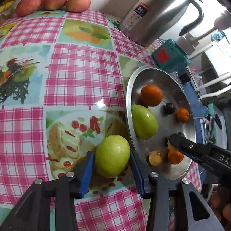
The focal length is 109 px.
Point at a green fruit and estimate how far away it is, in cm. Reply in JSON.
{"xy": [112, 156], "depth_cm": 10.6}
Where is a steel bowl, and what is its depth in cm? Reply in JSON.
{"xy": [128, 99], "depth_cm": 13.4}
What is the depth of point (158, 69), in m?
0.194
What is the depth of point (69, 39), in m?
0.147
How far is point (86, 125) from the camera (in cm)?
13.7
